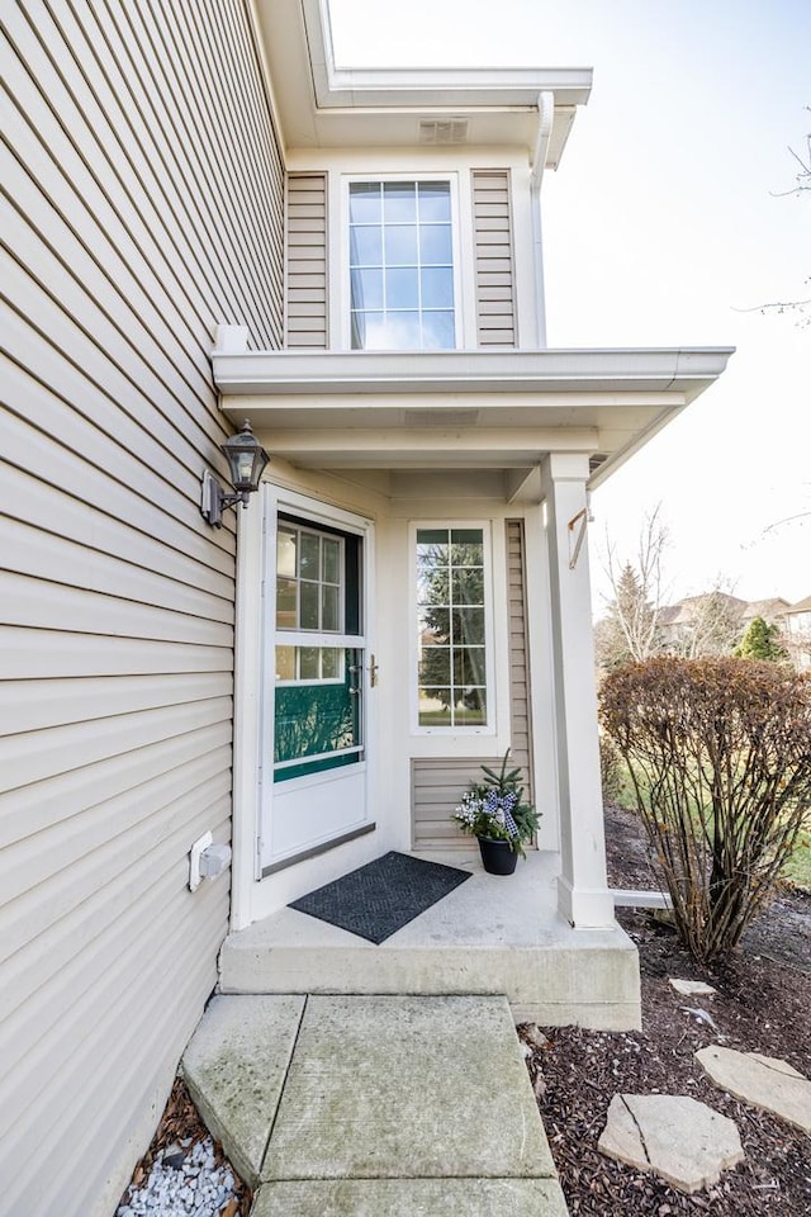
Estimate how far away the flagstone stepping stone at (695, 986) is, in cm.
239.3
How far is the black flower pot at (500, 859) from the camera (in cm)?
294.5
